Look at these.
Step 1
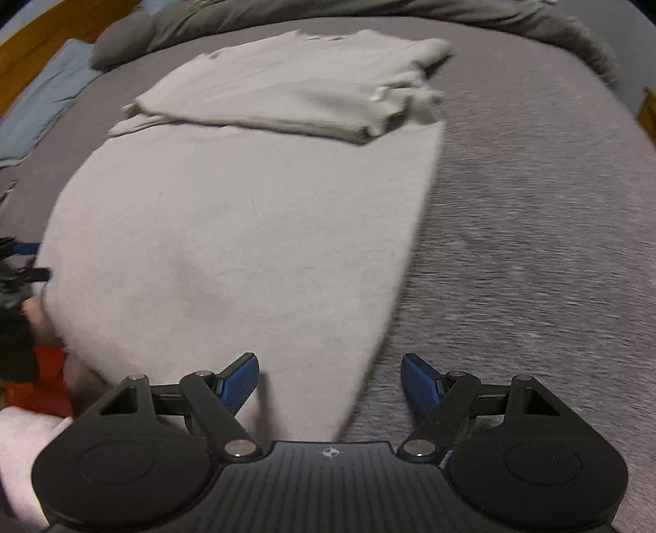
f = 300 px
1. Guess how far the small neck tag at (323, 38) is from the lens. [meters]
0.424
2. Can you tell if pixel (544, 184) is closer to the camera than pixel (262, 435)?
No.
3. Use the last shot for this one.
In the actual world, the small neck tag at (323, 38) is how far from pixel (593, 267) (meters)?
0.555
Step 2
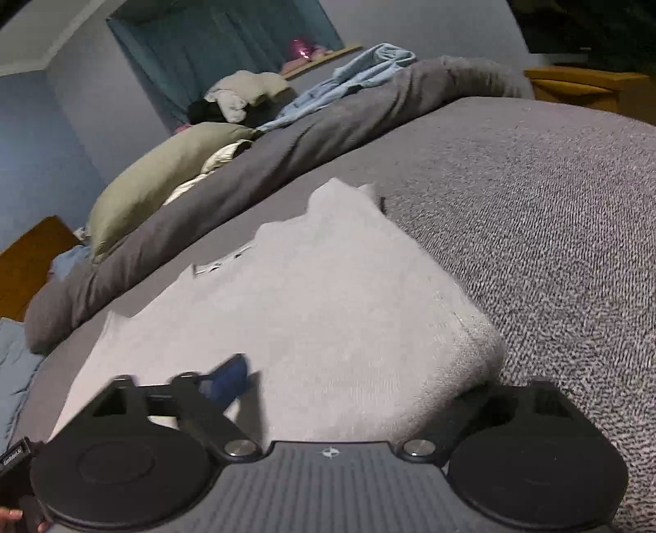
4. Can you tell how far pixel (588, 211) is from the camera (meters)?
0.151
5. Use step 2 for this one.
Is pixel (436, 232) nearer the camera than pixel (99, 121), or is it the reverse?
pixel (436, 232)
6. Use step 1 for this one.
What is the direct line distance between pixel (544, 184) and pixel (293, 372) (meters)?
0.234
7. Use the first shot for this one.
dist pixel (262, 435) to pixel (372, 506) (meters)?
0.118
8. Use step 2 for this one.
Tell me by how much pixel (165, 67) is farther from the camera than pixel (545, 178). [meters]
1.628
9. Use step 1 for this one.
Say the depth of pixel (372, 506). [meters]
0.041
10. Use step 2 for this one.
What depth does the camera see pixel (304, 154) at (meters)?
0.589
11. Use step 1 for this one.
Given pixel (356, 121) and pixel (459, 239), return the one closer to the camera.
pixel (459, 239)
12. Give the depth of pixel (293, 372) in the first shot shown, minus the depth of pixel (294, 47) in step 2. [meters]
-1.904
